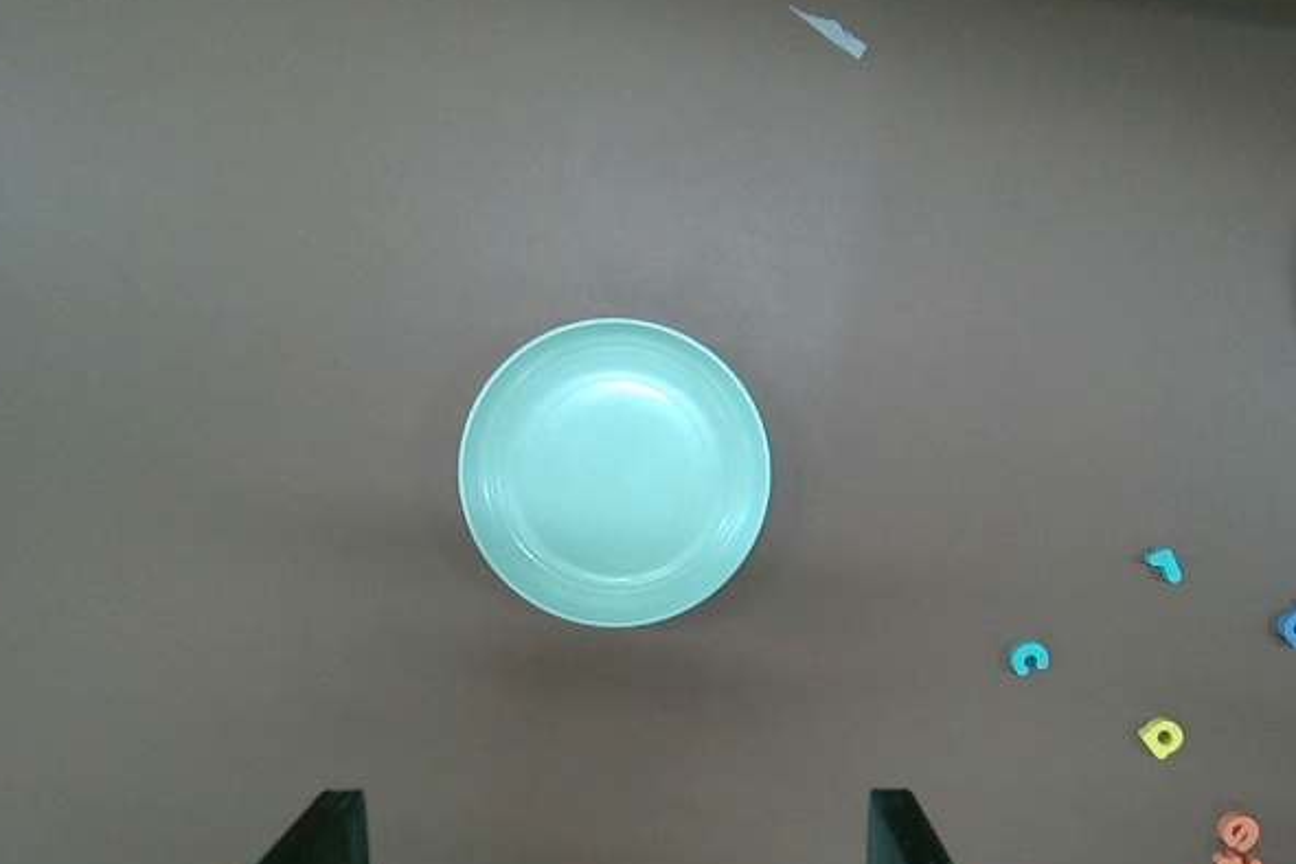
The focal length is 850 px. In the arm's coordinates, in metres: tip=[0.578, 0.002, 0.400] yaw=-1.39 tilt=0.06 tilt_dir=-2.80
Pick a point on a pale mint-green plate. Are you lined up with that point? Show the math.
Pale mint-green plate: at (615, 448)
Going straight down, the gripper lands at: (651, 488)
Error right in the image ≈ -0.024 m
Error up in the image ≈ 0.027 m
Image right, in the arm's axes = (cos(yaw), sin(yaw)) = (cos(-1.39), sin(-1.39)) = (0.180, -0.984)
Image up, in the arm's axes = (-sin(yaw), cos(yaw)) = (0.984, 0.180)
Move = error right × image right + error up × image up = -0.024 × (0.180, -0.984) + 0.027 × (0.984, 0.180) = (0.022, 0.028) m
Goal = tip + move = (0.578, 0.002) + (0.022, 0.028) = (0.600, 0.030) m
Length of the move = √(0.022² + 0.028²) = 0.036 m
Lined up (within 0.02 m)? 0.036 ≥ 0.02, so no
